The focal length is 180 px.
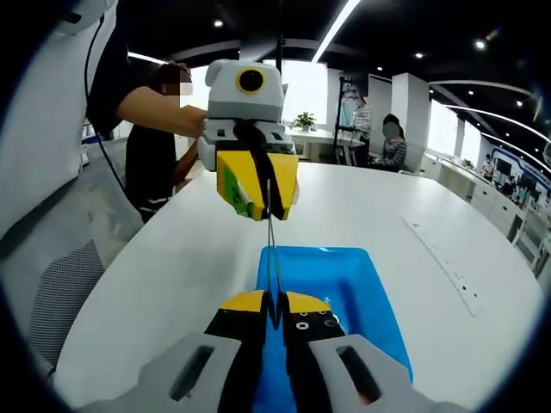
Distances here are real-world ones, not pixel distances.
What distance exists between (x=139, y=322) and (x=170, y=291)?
63 millimetres

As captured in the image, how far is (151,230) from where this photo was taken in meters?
0.29

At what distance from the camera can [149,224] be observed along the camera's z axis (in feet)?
1.01

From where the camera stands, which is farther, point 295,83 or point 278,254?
point 295,83

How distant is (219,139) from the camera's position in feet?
0.39

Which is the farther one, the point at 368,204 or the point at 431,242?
the point at 368,204

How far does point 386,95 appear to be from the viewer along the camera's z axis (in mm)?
3205

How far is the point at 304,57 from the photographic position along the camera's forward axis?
3.02 m

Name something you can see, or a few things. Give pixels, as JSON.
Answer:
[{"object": "tweezers", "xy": [272, 245]}]

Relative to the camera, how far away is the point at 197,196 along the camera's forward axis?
0.43 m

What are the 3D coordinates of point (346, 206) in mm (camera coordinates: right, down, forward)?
(164, -8, 405)

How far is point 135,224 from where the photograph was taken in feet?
0.95

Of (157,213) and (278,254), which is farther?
(157,213)

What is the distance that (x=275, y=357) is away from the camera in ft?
0.41

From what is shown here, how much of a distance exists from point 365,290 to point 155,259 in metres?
0.29

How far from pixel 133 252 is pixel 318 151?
2894mm

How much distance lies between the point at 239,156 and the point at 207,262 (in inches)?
7.45

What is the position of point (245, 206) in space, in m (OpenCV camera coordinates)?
(-0.014, -0.002, 0.084)
